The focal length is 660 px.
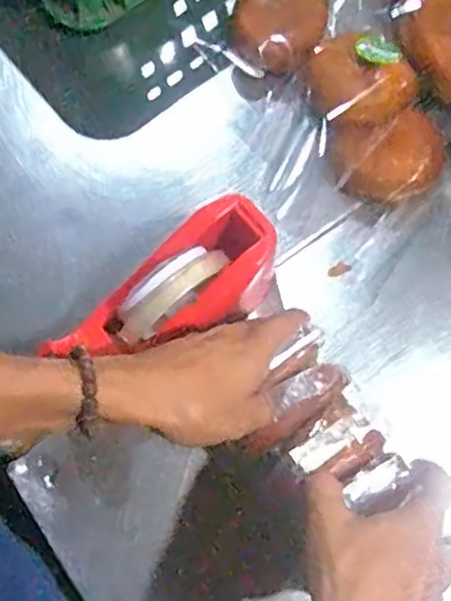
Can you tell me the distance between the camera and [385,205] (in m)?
0.540

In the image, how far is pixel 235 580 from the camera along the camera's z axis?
486 mm

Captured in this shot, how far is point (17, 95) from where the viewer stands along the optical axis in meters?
0.553

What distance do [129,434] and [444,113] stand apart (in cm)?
35.4

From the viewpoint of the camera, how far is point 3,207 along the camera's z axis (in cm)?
56.4

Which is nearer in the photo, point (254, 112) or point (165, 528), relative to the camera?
point (165, 528)

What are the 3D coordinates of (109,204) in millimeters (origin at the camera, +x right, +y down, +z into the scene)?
(-102, -84, 577)

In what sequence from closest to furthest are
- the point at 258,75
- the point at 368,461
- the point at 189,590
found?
the point at 368,461
the point at 189,590
the point at 258,75

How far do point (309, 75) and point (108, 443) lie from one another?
34.4 cm

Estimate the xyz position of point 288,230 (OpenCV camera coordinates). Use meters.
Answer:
(0.053, -0.058, 0.548)

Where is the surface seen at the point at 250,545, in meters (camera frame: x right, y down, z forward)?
(0.018, 0.182, 0.490)

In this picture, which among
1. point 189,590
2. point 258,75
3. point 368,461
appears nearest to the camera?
point 368,461

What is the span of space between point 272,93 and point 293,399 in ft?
0.897

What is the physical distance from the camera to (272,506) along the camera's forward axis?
19.64 inches

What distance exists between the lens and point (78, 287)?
0.580 meters

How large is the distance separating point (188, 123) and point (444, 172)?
219 mm

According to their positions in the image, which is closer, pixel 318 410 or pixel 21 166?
pixel 318 410

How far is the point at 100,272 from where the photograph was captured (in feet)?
1.906

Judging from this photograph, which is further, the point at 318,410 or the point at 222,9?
the point at 222,9

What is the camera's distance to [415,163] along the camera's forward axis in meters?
0.531

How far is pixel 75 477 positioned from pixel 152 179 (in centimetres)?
25.8

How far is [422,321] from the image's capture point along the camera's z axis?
53.1cm

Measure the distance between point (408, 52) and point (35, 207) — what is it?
33.5cm
